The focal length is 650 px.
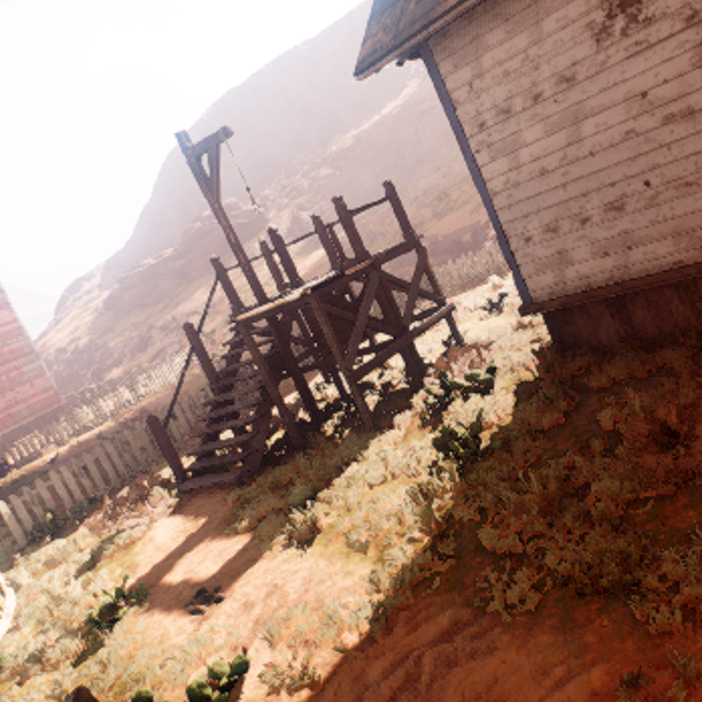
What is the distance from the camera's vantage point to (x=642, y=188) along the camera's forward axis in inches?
284

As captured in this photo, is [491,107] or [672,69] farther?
[491,107]

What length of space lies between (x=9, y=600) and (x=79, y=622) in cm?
246

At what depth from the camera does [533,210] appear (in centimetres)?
840

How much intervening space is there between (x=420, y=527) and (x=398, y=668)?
1.70 meters

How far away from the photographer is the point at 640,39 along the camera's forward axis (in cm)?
653

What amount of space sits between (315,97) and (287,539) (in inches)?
2748

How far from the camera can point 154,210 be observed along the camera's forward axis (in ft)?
242

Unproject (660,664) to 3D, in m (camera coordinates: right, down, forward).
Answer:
(1.75, 1.75, 3.52)

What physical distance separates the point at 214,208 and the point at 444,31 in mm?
4892

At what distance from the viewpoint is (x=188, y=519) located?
1013cm

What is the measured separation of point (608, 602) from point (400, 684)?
1.50m

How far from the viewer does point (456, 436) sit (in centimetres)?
770

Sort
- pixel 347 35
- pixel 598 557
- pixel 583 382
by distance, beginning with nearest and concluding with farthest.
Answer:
pixel 598 557, pixel 583 382, pixel 347 35

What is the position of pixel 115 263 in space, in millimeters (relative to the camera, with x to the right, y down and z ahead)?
(-24660, -9846, 74324)

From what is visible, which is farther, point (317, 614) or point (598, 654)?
point (317, 614)

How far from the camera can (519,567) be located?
16.6ft

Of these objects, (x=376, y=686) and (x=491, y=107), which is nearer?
(x=376, y=686)

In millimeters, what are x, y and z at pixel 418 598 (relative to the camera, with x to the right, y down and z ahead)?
(585, 1974, 5344)

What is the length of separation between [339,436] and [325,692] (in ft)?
19.2

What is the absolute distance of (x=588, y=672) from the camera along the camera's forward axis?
373 cm

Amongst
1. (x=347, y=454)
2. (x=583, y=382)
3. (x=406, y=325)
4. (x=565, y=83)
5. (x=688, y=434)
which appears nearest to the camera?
(x=688, y=434)

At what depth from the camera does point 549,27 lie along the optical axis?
7193 mm
